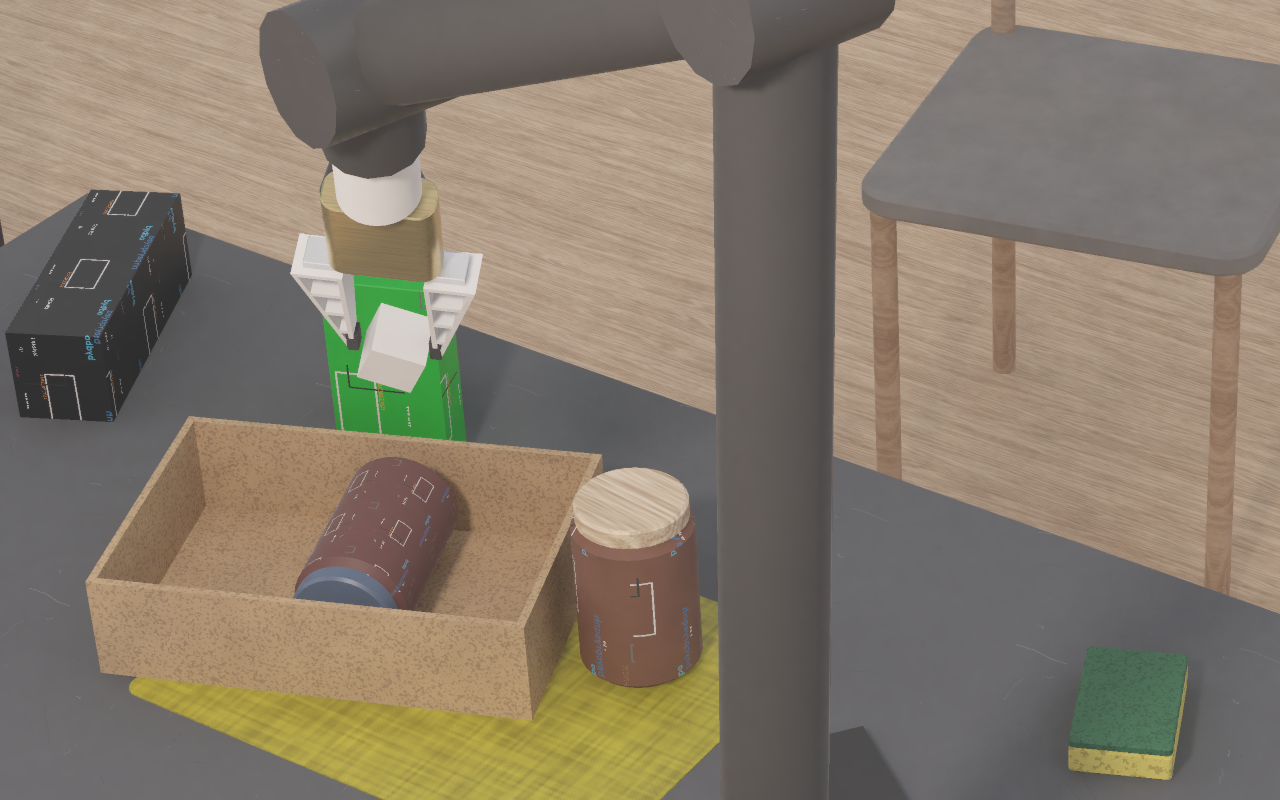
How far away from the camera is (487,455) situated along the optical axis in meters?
2.51

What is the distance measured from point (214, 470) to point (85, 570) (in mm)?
115

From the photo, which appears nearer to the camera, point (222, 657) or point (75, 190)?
point (222, 657)

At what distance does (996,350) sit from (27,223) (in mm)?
1334

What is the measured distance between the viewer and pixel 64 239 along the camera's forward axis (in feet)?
9.12

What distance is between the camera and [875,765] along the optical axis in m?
2.30

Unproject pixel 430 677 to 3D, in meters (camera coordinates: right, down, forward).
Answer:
(-0.136, 0.180, 2.371)

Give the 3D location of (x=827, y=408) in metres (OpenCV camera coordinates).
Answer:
(0.092, 0.004, 1.789)

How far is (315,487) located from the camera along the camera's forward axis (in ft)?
8.40

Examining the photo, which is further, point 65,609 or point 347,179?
point 65,609

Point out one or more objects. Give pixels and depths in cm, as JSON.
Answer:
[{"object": "jar", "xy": [382, 538], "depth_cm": 241.6}, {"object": "block", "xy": [395, 348], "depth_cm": 212.4}]

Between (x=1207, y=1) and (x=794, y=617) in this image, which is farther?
(x=1207, y=1)

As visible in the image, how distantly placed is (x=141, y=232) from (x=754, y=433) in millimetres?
1099

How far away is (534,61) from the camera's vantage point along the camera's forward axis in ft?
5.80

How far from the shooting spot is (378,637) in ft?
7.75

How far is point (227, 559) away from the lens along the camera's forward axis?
2.54m

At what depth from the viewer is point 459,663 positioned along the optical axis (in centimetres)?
235.8

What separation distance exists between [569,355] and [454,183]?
0.47 metres
